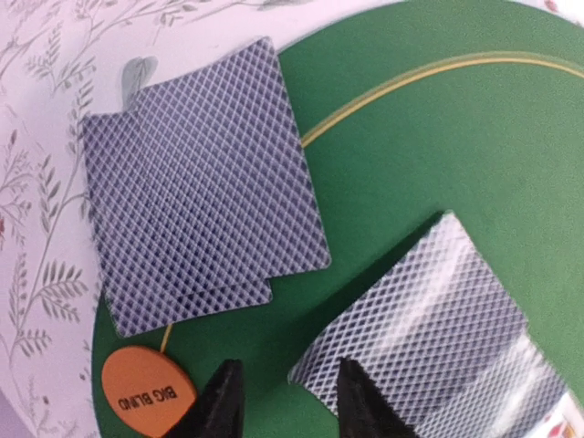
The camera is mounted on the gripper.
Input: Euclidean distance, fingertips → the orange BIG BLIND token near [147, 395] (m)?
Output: 0.071 m.
